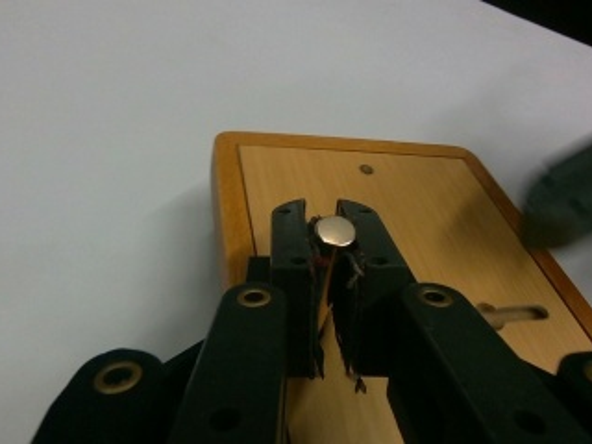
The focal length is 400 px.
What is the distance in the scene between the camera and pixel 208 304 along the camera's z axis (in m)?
0.155

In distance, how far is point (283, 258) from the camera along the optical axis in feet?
0.267

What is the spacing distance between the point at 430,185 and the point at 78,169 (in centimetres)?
16.0

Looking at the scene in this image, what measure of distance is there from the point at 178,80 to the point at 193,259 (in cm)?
13.5

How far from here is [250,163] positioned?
139mm

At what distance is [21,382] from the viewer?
127 millimetres

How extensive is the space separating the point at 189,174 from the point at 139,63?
106 millimetres

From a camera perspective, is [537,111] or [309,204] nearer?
[309,204]

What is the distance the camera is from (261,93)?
252 millimetres

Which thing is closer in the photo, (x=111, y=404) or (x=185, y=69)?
(x=111, y=404)

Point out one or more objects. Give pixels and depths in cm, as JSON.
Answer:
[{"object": "small round silvery disc", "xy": [333, 232], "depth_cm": 8.9}, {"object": "board", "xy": [435, 213], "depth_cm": 14.8}]

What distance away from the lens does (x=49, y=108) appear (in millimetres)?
212

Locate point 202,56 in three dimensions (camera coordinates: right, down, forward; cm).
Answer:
(-6.3, -11.2, 26.9)

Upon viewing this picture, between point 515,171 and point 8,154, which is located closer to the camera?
point 8,154

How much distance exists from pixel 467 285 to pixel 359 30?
0.905 feet

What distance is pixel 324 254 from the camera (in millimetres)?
88

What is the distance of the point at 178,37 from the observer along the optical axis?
28.0cm

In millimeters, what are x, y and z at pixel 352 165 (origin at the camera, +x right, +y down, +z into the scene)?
(22, -22, 158)
